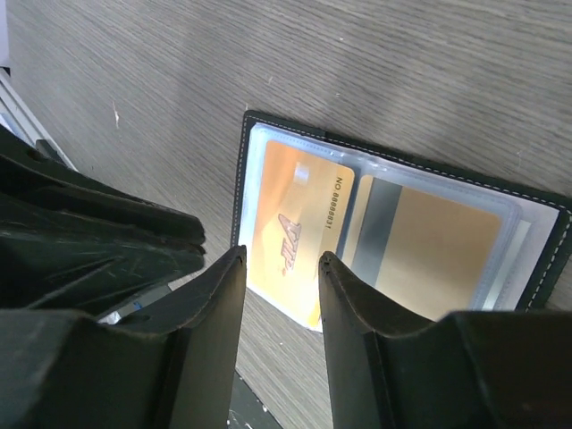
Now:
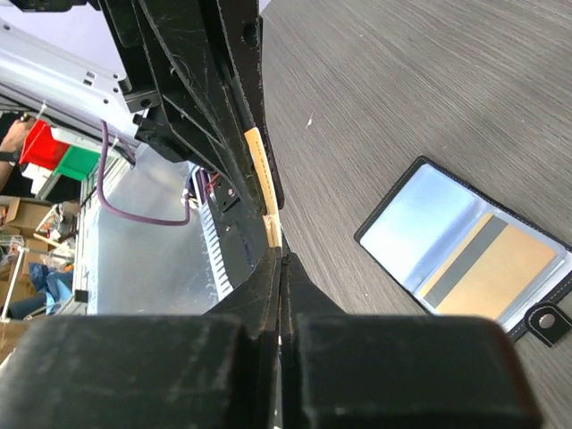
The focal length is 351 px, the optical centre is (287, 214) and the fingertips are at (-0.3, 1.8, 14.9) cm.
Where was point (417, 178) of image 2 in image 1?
[254, 152]
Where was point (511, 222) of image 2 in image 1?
[406, 182]
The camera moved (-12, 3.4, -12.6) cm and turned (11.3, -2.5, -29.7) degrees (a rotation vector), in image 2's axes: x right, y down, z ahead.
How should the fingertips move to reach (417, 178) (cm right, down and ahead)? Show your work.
Same point in image 1: (254, 152)
Lens distortion: small
Corrected for the turn = (254, 152) rotated by (-11.3, 2.5, 29.7) degrees = (286, 215)
Disparity in x = 286 - 417 = -131 px
Pixels from centre = 286 - 287 = -1 px
Depth = (focal length * move right - pixels from centre * move ahead) / disparity = (351 * (-12) - (-1) * (-12.6)) / (-131) = (-4212 - 12.6) / (-131) = -4224.6 / (-131) = 32.2 cm
Right of the camera = (x - centre x) * depth / focal length = (417 - 287) * 32.2 / 351 = 11.9 cm
Down from the camera = (y - centre y) * depth / focal length = (178 - 214) * 32.2 / 351 = -3.3 cm
Offset = (right, down, depth) - fingertips = (11.9, -3.3, 32.2) - (-0.3, 1.8, 14.9) = (12.2, -5.1, 17.3) cm
Would closing now pinch that exact spot? no
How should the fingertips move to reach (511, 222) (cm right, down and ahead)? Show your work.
Same point in image 1: (406, 182)
Lens distortion: small
Corrected for the turn = (406, 182) rotated by (-11.3, 2.5, 29.7) degrees = (407, 318)
Disparity in x = 407 - 511 = -104 px
Pixels from centre = 407 - 287 = 120 px
Depth = (focal length * move right - pixels from centre * move ahead) / disparity = (351 * (-12) - 120 * (-12.6)) / (-104) = (-4212 - (-1512)) / (-104) = -2700 / (-104) = 26.0 cm
Right of the camera ≈ 16.8 cm
Down from the camera ≈ 0.6 cm
Offset = (right, down, depth) - fingertips = (16.8, 0.6, 26.0) - (-0.3, 1.8, 14.9) = (17.1, -1.2, 11.1) cm
Would closing now pinch that exact spot? no
